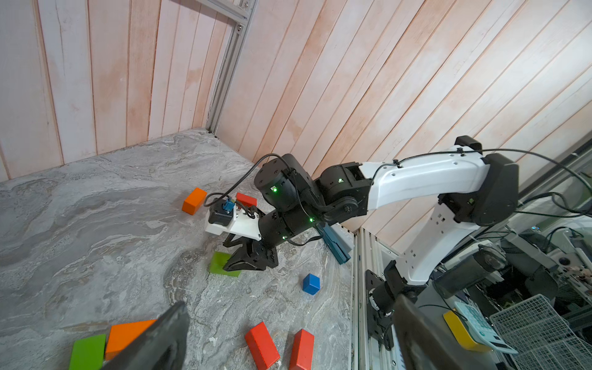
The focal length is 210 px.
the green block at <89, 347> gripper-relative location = 24 cm left, 18 cm down, 8 cm forward
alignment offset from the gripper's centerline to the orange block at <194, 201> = 22 cm left, 15 cm down
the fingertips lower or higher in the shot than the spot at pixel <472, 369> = higher
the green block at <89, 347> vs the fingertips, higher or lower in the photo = lower
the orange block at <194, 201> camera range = 48 cm
